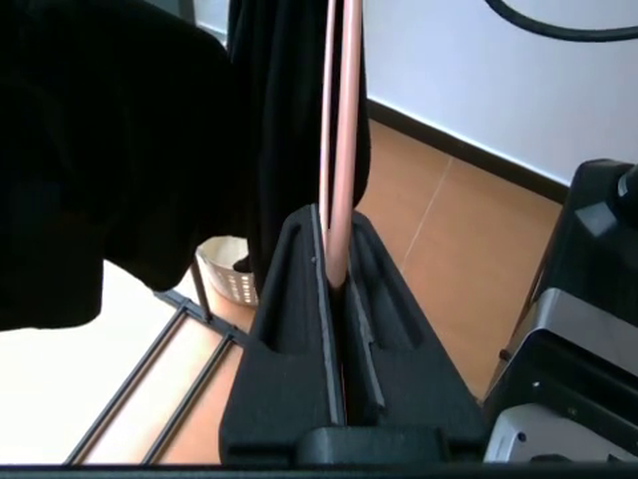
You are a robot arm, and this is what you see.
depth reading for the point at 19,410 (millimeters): 1086
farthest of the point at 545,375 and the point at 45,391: point at 45,391
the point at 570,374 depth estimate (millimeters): 426
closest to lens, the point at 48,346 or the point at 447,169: point at 48,346
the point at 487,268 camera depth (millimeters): 1445
